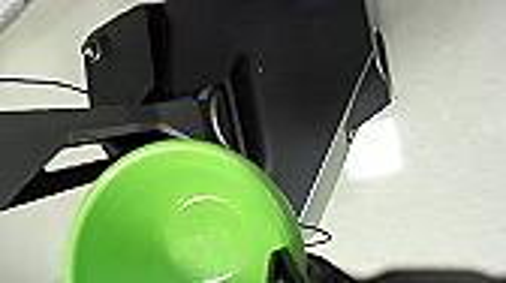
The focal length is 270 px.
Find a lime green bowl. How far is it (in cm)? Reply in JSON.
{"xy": [185, 218], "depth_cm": 18.2}
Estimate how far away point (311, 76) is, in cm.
43.1
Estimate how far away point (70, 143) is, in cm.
26.0
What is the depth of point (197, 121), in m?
0.40
